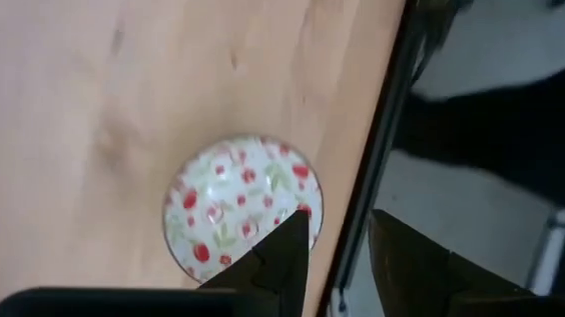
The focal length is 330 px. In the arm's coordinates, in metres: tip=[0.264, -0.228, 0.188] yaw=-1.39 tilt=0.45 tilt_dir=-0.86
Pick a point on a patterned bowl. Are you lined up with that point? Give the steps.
Patterned bowl: at (242, 185)
Spot straight below the gripper: (234, 168)
Error right in the picture: about 0.009 m
Error up in the picture: about -0.017 m
Picture right, in the arm's axes = (cos(yaw), sin(yaw)) = (cos(-1.39), sin(-1.39)) = (0.180, -0.984)
Picture up, in the arm's axes = (-sin(yaw), cos(yaw)) = (0.984, 0.180)
Move = error right * picture right + error up * picture up = 0.009 * (0.180, -0.984) + (-0.017) * (0.984, 0.180) = (-0.015, -0.012) m
Goal = tip + move = (0.264, -0.228) + (-0.015, -0.012) = (0.249, -0.240) m
Length of the move = sqrt((-0.015)^2 + (-0.012)^2) = 0.019 m
Lined up (within 0.02 m)? 0.019 < 0.02, so yes
